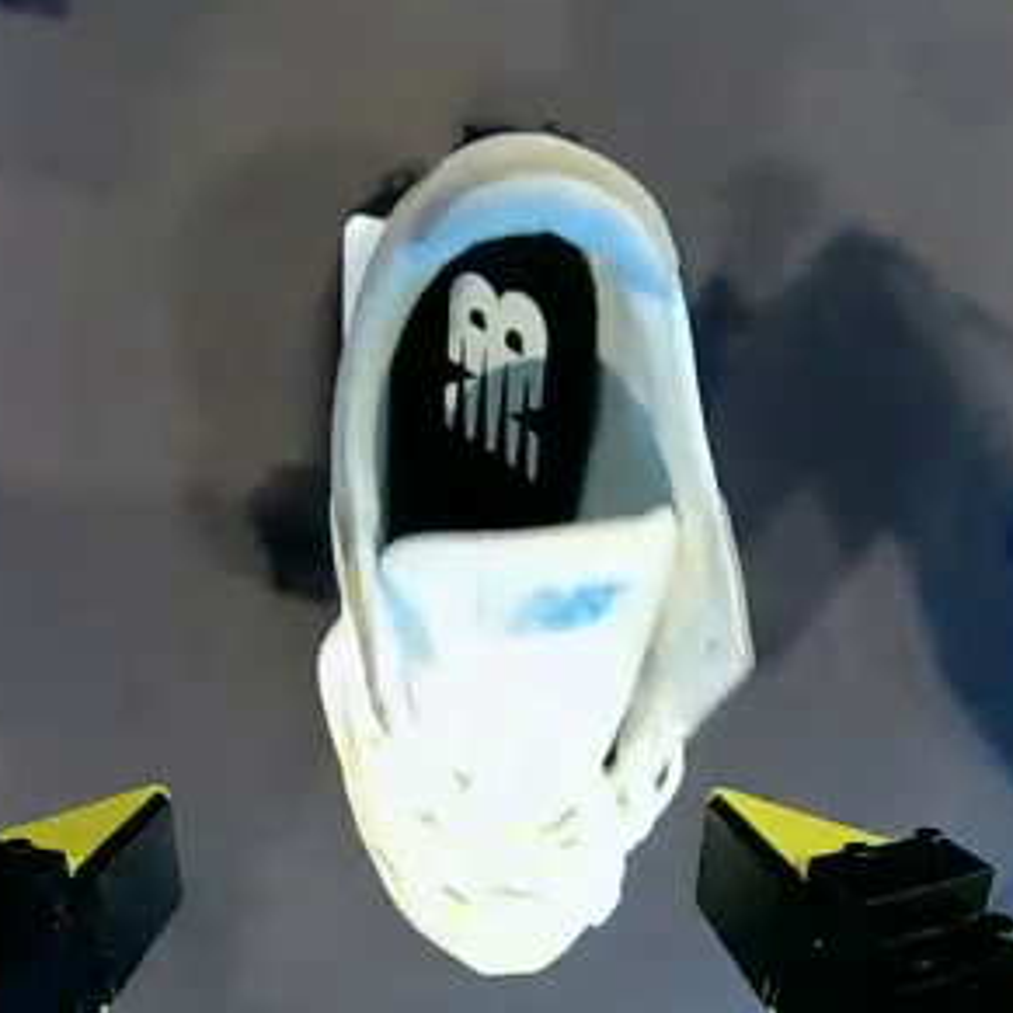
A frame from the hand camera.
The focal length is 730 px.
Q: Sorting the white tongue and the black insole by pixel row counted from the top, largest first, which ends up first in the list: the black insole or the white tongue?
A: the white tongue
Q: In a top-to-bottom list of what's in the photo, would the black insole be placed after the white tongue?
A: no
